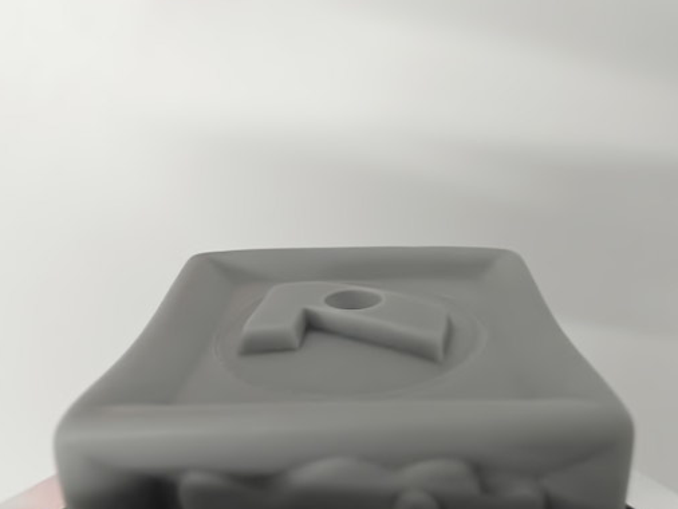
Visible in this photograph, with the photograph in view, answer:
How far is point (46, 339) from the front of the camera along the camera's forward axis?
10.04 inches

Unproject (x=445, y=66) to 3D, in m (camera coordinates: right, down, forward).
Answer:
(0.035, -0.061, 0.218)

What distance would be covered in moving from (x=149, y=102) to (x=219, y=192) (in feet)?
0.120

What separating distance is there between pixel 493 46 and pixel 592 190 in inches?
2.36

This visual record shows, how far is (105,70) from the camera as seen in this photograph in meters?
0.225

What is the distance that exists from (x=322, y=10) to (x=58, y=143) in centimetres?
9.9

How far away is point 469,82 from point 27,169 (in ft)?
0.497

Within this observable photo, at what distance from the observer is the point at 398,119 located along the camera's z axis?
0.224 m

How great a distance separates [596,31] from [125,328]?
7.54 inches

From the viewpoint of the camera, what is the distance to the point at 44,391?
0.858ft

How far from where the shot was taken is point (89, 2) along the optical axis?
218 mm

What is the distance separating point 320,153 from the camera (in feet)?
0.752

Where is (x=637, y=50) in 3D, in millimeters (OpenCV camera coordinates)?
(96, -66, 214)

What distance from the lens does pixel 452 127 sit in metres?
0.224

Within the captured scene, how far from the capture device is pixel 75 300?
0.250 meters

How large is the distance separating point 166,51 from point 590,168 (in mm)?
145

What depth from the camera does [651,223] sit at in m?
0.231

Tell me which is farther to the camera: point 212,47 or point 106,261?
point 106,261

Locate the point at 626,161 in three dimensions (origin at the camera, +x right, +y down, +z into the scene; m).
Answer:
(0.097, -0.031, 0.225)
